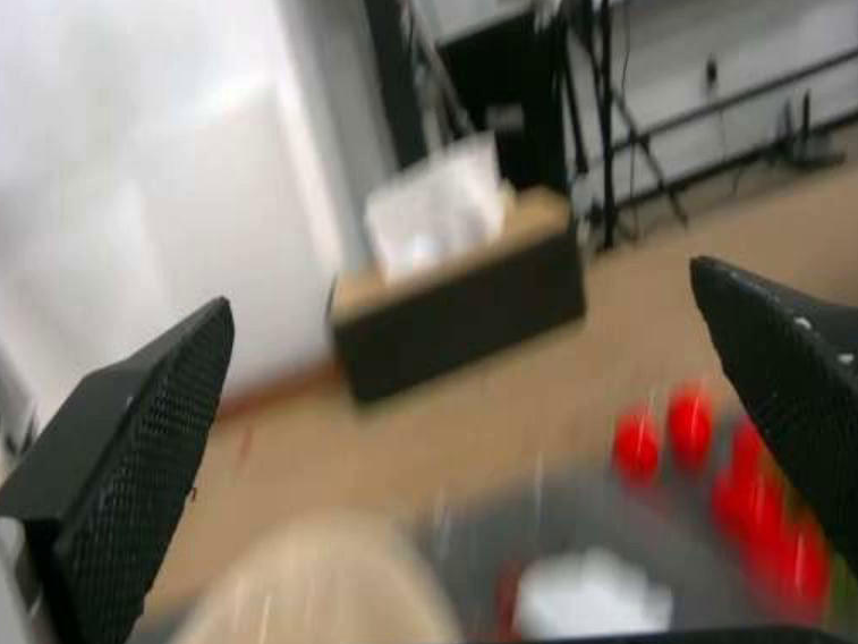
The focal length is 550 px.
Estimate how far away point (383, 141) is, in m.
0.694
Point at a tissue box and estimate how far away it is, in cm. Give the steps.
Location: (402, 331)
Endpoints: (335, 344), (576, 245)
Size in pixels = sqrt((576 - 335)^2 + (344 - 245)^2) = 261 px
True size: about 23.4 cm
Depth = focal length * true size / size in pixels = 550 * 23.4 / 261 = 49.3 cm
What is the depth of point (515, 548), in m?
0.351
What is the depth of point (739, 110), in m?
2.452
